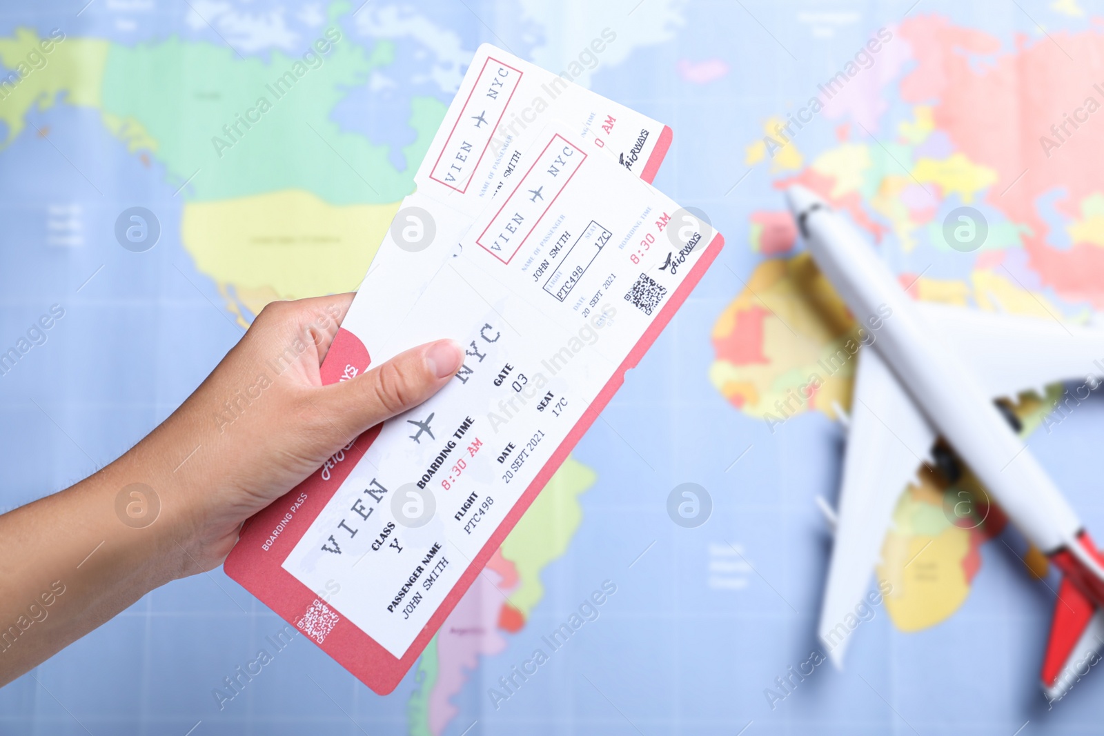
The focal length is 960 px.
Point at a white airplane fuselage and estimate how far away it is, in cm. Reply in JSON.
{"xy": [938, 380], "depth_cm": 41.8}
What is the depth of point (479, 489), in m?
0.30
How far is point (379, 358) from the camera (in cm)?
29.8
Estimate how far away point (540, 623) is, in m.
0.42
